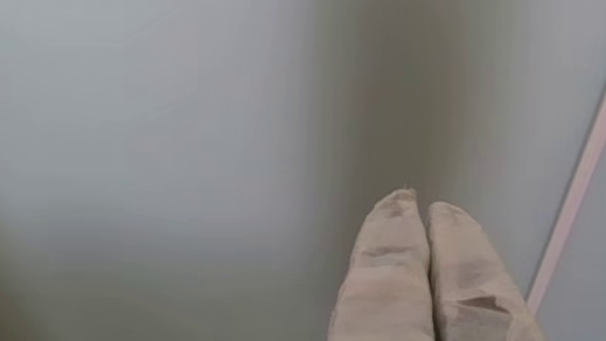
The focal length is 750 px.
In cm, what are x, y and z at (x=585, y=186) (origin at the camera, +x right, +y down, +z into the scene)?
(19.9, 1.2, 51.8)

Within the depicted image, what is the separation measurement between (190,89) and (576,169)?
26.4cm

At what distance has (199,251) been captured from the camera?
599mm

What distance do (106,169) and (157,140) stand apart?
50 mm

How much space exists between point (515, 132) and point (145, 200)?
10.59 inches

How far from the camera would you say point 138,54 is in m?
0.476

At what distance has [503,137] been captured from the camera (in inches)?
19.62

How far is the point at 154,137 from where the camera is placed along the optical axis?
1.708ft

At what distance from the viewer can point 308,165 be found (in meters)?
0.526

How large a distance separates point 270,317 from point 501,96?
293 mm

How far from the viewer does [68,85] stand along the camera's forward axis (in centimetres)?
49.7

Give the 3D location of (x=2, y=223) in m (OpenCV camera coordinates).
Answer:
(-0.230, 0.043, 0.594)

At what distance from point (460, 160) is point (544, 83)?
78 mm

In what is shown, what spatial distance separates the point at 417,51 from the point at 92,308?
0.379m

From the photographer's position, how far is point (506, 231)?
55.9 cm

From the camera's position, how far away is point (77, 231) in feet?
1.948

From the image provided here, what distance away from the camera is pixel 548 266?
1.902 feet

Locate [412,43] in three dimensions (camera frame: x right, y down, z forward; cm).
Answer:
(6.6, -7.3, 45.4)
